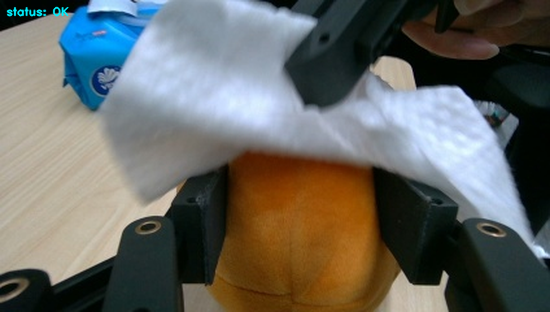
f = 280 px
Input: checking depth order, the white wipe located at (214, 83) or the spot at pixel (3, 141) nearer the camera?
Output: white wipe located at (214, 83)
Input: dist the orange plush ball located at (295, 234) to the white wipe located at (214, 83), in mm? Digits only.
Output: 47
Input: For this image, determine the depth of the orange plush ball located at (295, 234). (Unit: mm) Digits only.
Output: 81
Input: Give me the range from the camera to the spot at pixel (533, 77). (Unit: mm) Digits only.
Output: 286
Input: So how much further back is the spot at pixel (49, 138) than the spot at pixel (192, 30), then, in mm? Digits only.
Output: 183
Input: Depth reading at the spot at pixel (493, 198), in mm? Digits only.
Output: 82
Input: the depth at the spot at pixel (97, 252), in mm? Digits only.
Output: 173
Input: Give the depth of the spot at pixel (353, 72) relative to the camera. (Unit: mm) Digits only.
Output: 80
